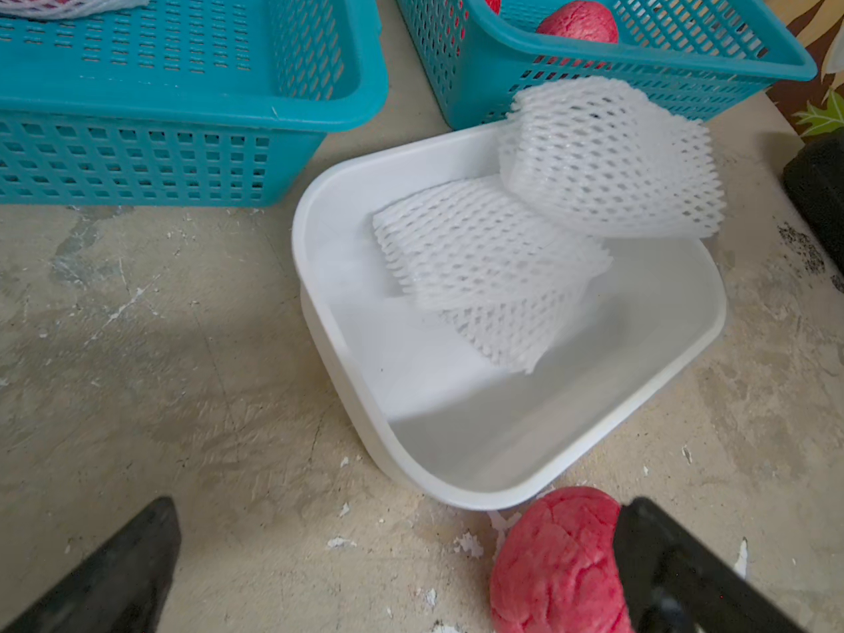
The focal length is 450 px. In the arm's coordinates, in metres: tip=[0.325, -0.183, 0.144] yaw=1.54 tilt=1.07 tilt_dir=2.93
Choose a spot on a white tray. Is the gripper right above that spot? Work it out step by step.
White tray: at (473, 433)
Spot straight below the gripper: (309, 555)
Error right in the image ≈ 0.084 m
Error up in the image ≈ 0.055 m
Image right, in the arm's axes = (cos(yaw), sin(yaw)) = (cos(1.54), sin(1.54)) = (0.031, 1.000)
Image up, in the arm's axes = (-sin(yaw), cos(yaw)) = (-1.000, 0.031)
Move = error right × image right + error up × image up = 0.084 × (0.031, 1.000) + 0.055 × (-1.000, 0.031) = (-0.052, 0.086) m
Goal = tip + move = (0.325, -0.183) + (-0.052, 0.086) = (0.273, -0.097) m
Length of the move = √((-0.052)² + 0.086²) = 0.100 m
Lined up (within 0.02 m)? 0.100 ≥ 0.02, so no
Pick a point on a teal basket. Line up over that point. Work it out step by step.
Teal basket: at (180, 100)
Spot straight below the gripper: (309, 555)
Error right in the image ≈ -0.075 m
Error up in the image ≈ 0.126 m
Image right, in the arm's axes = (cos(yaw), sin(yaw)) = (cos(1.54), sin(1.54)) = (0.031, 1.000)
Image up, in the arm's axes = (-sin(yaw), cos(yaw)) = (-1.000, 0.031)
Move = error right × image right + error up × image up = -0.075 × (0.031, 1.000) + 0.126 × (-1.000, 0.031) = (-0.128, -0.071) m
Goal = tip + move = (0.325, -0.183) + (-0.128, -0.071) = (0.197, -0.254) m
Length of the move = √((-0.128)² + (-0.071)²) = 0.146 m
Lined up to begin with (within 0.02 m)? 0.146 ≥ 0.02, so no
